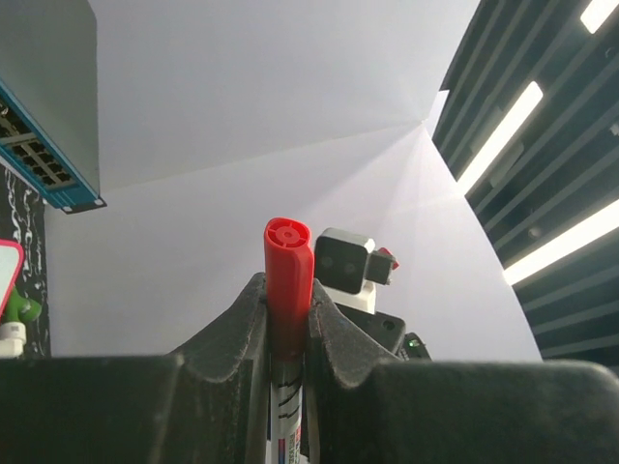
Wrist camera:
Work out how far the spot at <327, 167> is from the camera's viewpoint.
1047mm
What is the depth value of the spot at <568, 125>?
2415mm
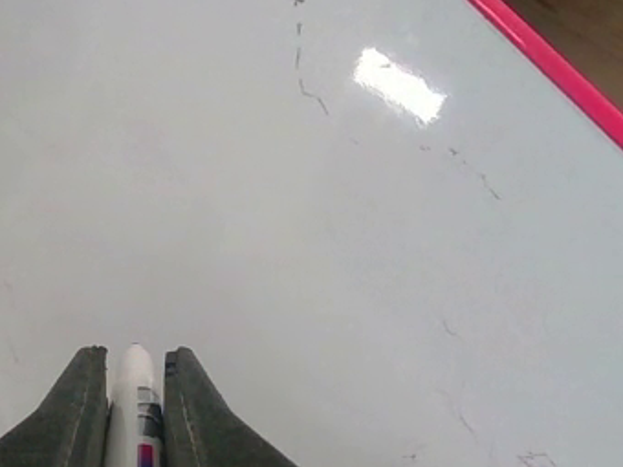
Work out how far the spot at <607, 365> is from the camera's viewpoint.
203mm
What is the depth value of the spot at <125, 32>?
273mm
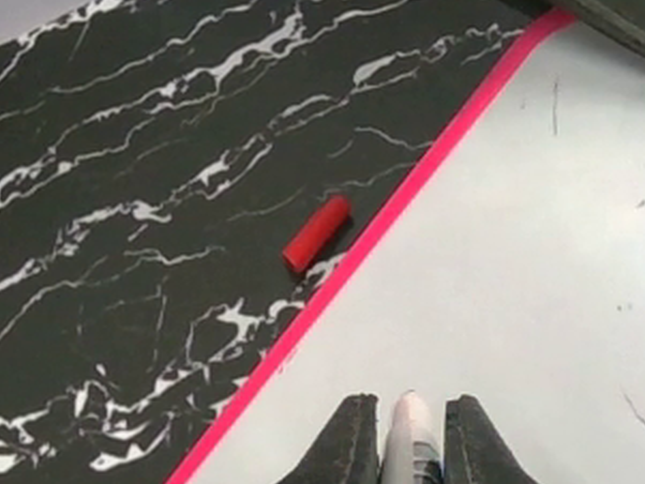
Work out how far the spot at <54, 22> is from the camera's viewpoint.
563mm
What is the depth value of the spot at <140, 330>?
430mm
